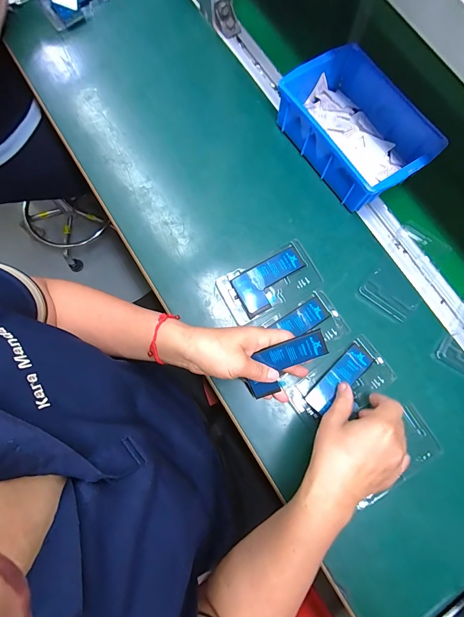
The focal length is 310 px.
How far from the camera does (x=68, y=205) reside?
3.623ft

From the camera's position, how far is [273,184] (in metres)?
0.45

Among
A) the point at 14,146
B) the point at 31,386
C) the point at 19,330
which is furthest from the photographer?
the point at 14,146

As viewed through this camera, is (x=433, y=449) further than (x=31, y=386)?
Yes

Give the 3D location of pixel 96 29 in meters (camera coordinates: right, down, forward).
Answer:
(-0.219, -0.454, 0.515)

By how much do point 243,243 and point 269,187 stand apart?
9.6cm

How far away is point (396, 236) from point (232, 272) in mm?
236

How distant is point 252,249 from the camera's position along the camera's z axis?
0.42 m

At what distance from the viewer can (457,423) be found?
38.2 centimetres

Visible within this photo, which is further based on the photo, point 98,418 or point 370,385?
point 370,385

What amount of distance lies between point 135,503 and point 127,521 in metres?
0.01

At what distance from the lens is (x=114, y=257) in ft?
3.99

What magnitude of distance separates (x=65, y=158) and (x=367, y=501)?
31.22 inches

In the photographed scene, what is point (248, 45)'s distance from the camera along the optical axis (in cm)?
50.0

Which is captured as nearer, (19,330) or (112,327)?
(19,330)

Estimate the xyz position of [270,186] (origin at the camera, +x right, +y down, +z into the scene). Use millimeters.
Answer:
(56, -175, 448)

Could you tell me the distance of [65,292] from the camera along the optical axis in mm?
385

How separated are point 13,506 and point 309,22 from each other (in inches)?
34.82

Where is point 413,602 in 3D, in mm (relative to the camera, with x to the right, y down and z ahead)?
(208, 338, 349)

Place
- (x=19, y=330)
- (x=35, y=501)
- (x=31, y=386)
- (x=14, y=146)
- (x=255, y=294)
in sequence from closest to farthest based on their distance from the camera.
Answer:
1. (x=35, y=501)
2. (x=31, y=386)
3. (x=19, y=330)
4. (x=255, y=294)
5. (x=14, y=146)

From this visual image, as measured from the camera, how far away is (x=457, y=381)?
0.39 meters

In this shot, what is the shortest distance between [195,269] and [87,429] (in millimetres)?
244

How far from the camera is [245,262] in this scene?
0.42 metres
